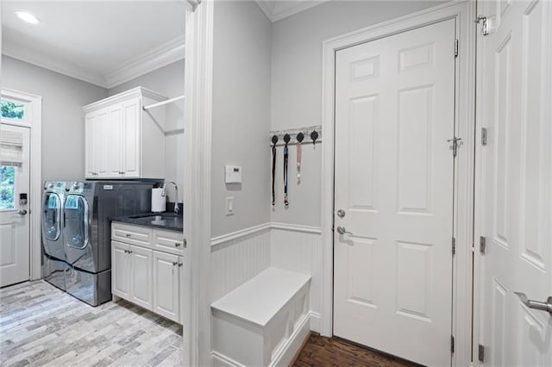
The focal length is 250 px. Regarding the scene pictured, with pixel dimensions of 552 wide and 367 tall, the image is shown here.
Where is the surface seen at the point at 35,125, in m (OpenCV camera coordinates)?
(-3.00, -0.73, 3.07)

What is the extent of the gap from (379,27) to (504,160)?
1.24 meters

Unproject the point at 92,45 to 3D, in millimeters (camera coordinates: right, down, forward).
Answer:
(-2120, -1601, 2852)

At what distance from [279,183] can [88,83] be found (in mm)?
3372

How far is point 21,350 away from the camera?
185cm

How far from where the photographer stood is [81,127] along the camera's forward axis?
3.50 meters

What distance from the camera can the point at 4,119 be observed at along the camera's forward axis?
2859 millimetres

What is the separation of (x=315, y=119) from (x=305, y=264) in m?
1.20

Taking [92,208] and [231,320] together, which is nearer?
[231,320]

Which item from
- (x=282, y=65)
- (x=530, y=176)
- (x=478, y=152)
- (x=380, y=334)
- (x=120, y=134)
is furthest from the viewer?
(x=120, y=134)

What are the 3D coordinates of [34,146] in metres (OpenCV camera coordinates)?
(-3.00, -0.46, 3.07)

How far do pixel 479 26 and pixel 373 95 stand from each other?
2.15 ft

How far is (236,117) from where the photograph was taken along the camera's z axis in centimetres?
181

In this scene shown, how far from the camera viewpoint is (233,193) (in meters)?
1.79

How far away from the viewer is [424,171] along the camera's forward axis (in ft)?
5.42

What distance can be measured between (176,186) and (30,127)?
1.98 metres

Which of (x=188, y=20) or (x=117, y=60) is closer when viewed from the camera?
(x=188, y=20)

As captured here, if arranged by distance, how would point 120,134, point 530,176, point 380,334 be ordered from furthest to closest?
point 120,134
point 380,334
point 530,176

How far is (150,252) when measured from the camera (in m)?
2.19

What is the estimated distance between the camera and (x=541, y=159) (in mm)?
892

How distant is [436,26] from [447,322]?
1932 millimetres

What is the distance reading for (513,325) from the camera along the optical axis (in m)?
1.04

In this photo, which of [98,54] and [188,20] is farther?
[98,54]
